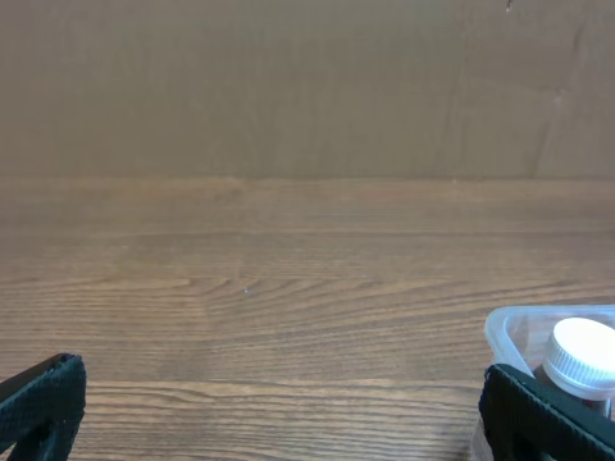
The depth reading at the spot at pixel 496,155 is 61.8 centimetres.
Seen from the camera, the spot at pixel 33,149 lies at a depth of 56.9 centimetres.
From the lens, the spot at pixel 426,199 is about 56.7 centimetres away.
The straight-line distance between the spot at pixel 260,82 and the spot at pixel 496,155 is 35.3 centimetres.
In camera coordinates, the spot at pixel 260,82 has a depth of 54.3 centimetres.
